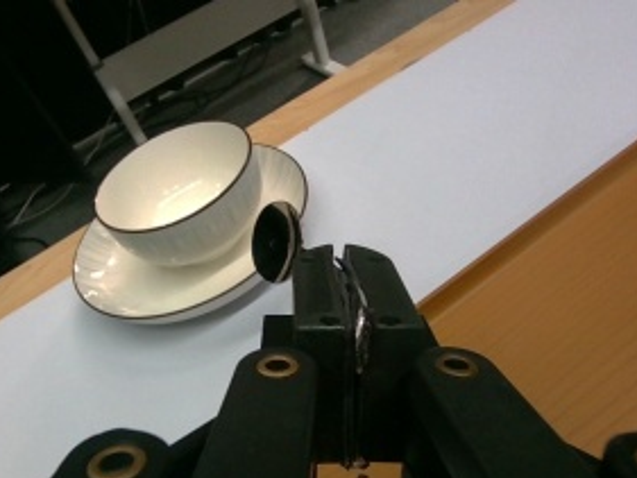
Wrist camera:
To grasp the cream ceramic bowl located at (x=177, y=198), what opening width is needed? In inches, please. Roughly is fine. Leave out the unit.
4

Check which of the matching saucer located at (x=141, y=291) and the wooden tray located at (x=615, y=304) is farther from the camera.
matching saucer

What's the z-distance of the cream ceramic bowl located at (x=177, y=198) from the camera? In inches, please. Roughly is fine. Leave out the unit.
15

